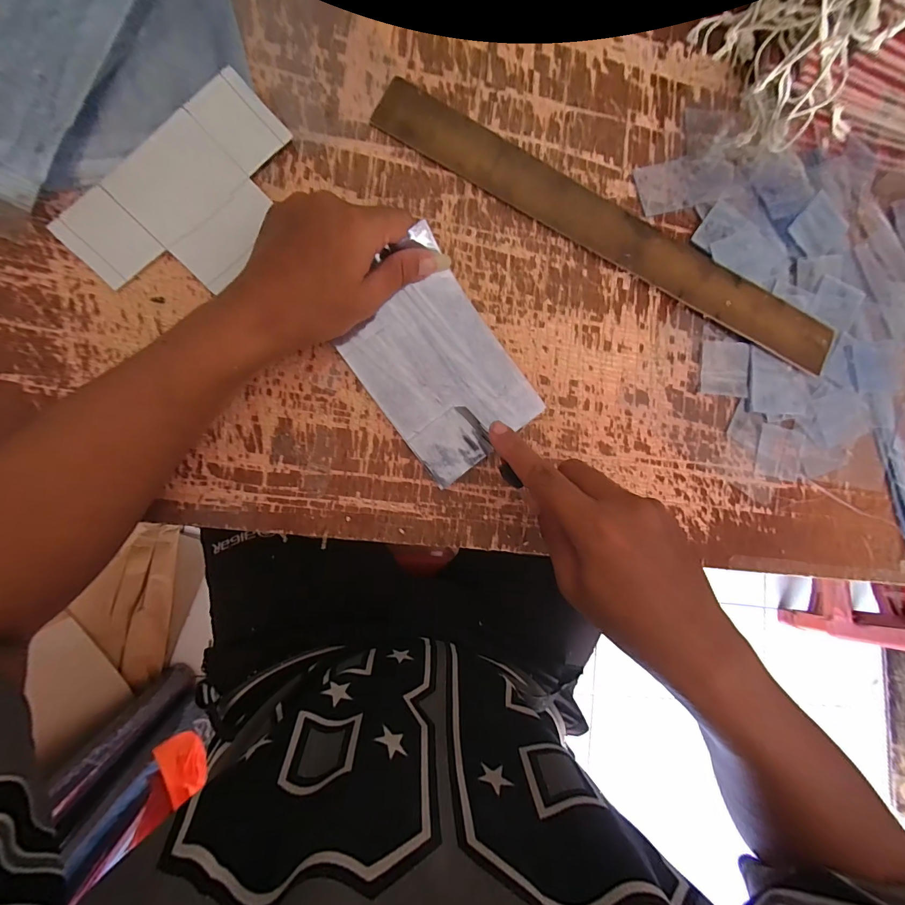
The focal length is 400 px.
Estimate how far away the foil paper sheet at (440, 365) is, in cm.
31.3
